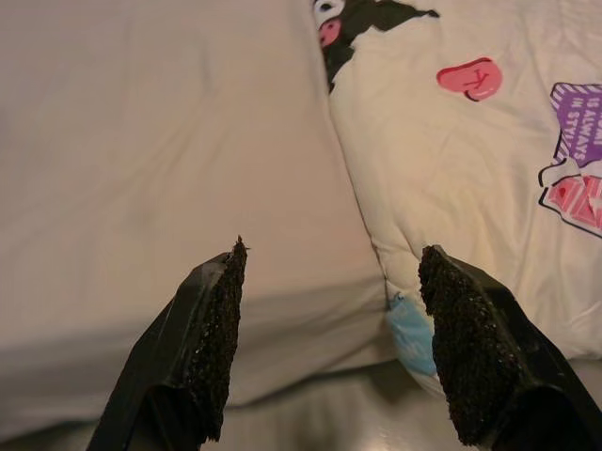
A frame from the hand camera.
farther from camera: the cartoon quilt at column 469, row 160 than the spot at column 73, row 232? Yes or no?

no

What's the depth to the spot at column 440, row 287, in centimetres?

It's roughly 10.1 centimetres from the lens.

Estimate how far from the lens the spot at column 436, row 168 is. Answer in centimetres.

The camera is 38.3 centimetres from the spot at column 436, row 168.

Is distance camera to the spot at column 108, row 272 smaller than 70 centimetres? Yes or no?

yes

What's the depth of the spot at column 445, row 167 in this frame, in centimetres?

Roughly 38.1 centimetres from the viewpoint.

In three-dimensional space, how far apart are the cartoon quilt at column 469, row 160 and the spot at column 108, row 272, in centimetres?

Best guess: 40.9 centimetres.

